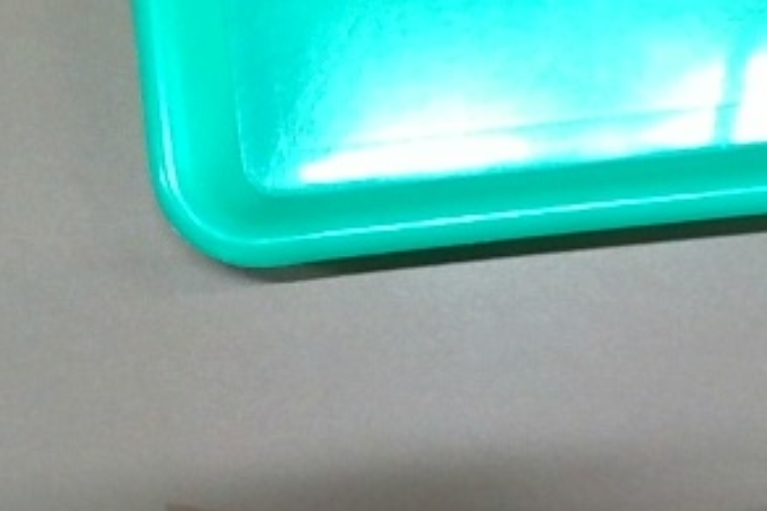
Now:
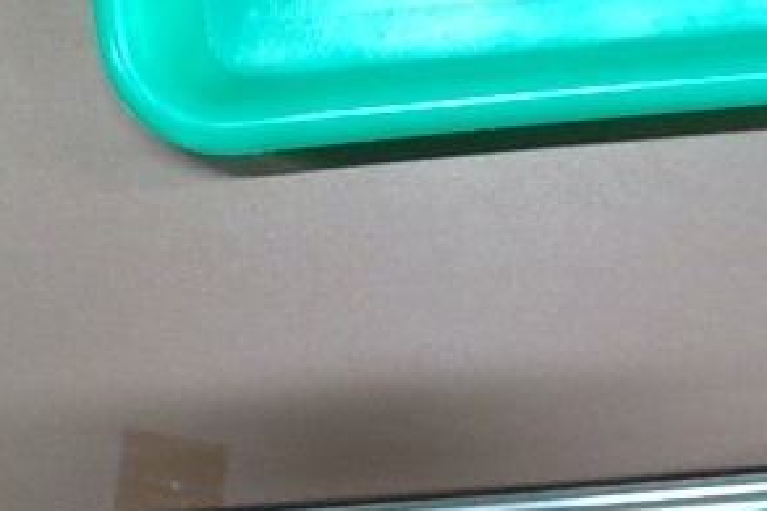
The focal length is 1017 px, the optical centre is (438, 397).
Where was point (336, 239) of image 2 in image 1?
[353, 336]
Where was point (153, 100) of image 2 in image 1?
[196, 221]
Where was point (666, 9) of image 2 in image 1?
[638, 134]
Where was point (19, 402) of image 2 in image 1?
[75, 480]
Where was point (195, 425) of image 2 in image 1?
[229, 500]
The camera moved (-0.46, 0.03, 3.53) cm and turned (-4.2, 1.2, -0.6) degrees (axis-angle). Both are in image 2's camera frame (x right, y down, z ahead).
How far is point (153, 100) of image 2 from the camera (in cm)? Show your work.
Same point in image 1: (196, 221)
Lens distortion: small
Without the rotation = (196, 221) rotated by (4.2, -1.2, 0.6) degrees = (172, 139)
Shift in y = 139 − 100 = 39 px
Pixels from centre = 139 − 397 = -258 px
Depth = (focal length × move down − pixels from centre × move ahead) / shift = (1017 × 0.03 − (-258) × 3.53) / 39 = (30.51 − (-910.74)) / 39 = 941.25 / 39 = 24.1 cm
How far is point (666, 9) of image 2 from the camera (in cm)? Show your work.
Same point in image 1: (638, 134)
Lens distortion: small
Without the rotation = (638, 134) rotated by (4.2, -1.2, 0.6) degrees = (623, 56)
Shift in y = 56 − 9 = 47 px
Pixels from centre = 56 − 397 = -341 px
Depth = (focal length × move down − pixels from centre × move ahead) / shift = (1017 × 0.03 − (-341) × 3.53) / 47 = (30.51 − (-1203.73)) / 47 = 1234.24 / 47 = 26.3 cm
